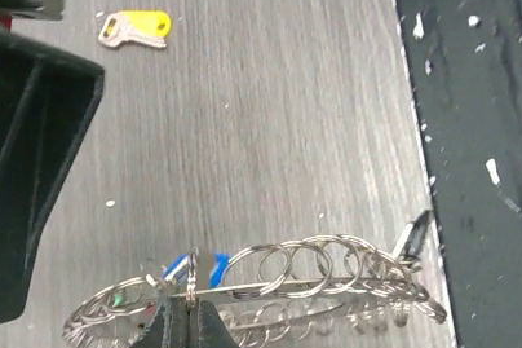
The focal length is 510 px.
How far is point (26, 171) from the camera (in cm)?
13.7
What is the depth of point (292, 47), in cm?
31.1
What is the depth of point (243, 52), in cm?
32.1
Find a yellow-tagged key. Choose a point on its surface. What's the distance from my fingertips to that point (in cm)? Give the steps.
Where the fingertips would meet: pixel (187, 308), depth: about 14.9 cm
Yellow-tagged key: pixel (138, 23), depth: about 34.7 cm
Ahead = object depth - fingertip depth = 34.7 - 14.9 = 19.8 cm
Right of the fingertips: about -3.8 cm
Down from the fingertips: about -17.1 cm
Total distance = sqrt(ahead^2 + right^2 + down^2) = sqrt(19.8^2 + (-3.8)^2 + (-17.1)^2) = 26.4 cm
